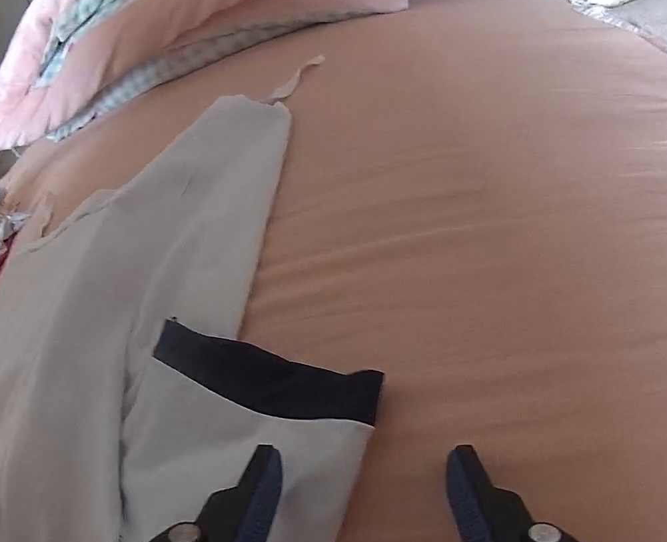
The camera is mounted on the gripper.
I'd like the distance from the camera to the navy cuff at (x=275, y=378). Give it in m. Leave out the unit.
0.146

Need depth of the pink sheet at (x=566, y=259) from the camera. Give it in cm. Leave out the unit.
14.9

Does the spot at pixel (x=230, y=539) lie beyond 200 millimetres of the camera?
No

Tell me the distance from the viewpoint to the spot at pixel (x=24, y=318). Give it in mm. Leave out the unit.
281

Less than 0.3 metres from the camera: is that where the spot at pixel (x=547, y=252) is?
Yes

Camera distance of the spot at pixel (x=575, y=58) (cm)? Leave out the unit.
27.5

